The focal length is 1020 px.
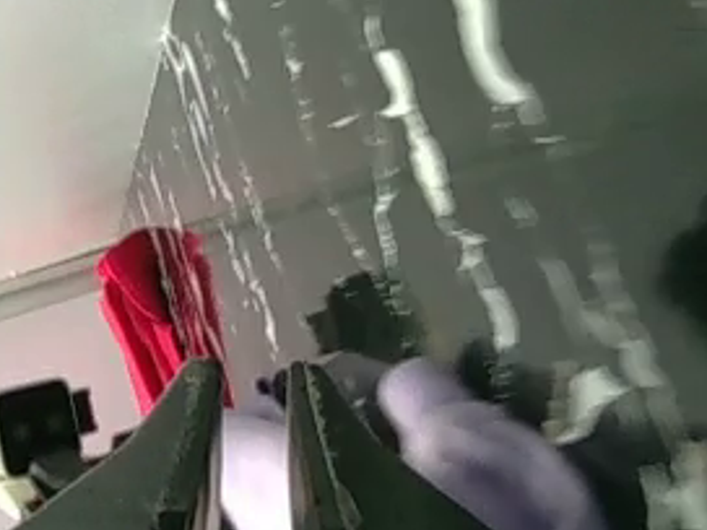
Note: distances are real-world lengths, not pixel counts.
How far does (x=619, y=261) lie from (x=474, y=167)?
3.6 cm

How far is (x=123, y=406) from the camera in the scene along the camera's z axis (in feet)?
2.813

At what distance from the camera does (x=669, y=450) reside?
0.416ft

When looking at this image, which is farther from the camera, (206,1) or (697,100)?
(206,1)

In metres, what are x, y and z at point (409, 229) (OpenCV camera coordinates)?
(0.010, -0.006, 0.187)

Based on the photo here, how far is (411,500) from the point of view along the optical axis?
0.094m

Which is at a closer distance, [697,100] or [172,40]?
[697,100]

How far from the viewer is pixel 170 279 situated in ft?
1.857

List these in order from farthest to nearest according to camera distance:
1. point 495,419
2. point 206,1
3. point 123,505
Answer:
point 206,1 > point 495,419 > point 123,505

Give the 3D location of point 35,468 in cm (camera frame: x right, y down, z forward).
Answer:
(-15.3, 9.8, 48.0)

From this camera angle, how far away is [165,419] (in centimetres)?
11.8

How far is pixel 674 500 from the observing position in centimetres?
12.9

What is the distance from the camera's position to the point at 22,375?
2.747 feet

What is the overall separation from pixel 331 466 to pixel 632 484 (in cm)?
5.3

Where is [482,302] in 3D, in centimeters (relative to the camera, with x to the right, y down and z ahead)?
(2.0, 0.6, 16.6)

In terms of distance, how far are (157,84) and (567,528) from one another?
309mm

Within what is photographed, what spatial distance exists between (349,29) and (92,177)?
15.93 inches

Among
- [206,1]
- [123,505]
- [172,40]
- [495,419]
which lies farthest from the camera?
[172,40]

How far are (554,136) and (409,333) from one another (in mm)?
82

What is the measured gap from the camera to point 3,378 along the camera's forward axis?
32.80 inches

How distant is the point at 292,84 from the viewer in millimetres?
231

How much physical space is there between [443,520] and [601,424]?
0.058m
